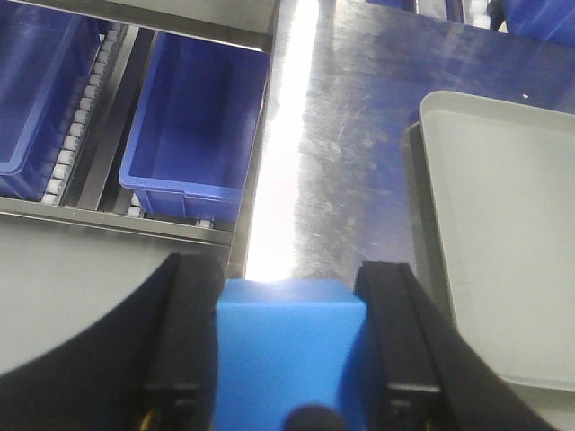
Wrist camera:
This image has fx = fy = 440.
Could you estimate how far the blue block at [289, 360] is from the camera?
3.7 inches
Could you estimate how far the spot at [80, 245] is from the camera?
40.8 inches
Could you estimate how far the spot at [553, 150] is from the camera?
15.1 inches
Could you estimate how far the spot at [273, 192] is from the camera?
12.5 inches
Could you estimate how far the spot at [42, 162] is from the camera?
32.4 inches
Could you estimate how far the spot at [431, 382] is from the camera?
2.9 inches
